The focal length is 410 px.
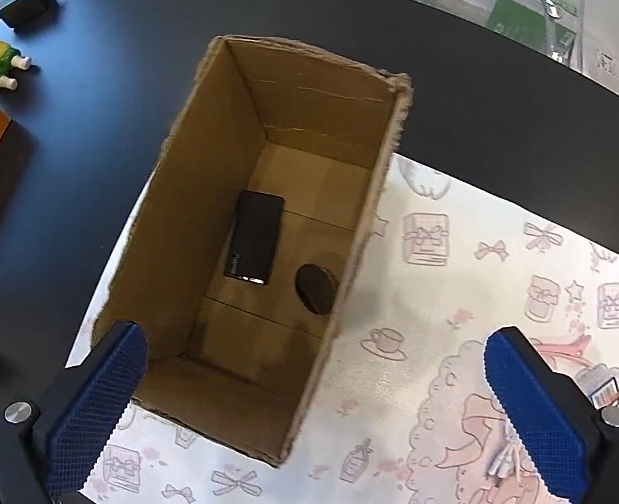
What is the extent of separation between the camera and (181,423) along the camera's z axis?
6.56 inches

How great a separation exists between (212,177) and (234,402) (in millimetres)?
136

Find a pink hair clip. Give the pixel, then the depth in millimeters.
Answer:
(566, 345), 288 millimeters

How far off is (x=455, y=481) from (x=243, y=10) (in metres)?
0.47

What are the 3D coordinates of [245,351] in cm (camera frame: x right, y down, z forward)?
(-4.7, 7.3, 29.4)

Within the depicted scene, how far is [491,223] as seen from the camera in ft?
1.01

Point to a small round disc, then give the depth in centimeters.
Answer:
(317,288), 29.4 centimeters

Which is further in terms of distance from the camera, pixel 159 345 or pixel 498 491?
pixel 498 491

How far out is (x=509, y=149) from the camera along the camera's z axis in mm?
318

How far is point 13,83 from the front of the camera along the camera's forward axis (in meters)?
0.34

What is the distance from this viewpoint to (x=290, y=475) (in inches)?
11.15

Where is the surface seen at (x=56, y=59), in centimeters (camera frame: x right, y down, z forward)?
(-28.8, -20.8, 36.0)

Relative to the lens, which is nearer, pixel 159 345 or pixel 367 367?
pixel 159 345

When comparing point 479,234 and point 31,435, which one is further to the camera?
point 479,234

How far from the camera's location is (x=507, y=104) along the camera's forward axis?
32.5 cm

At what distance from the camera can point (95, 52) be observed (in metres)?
0.36

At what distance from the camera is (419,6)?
0.35 m

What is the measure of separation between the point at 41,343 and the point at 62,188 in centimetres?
14.5

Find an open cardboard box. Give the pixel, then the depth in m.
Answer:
(207,162), 0.232 m

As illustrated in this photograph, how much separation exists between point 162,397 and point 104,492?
202 mm
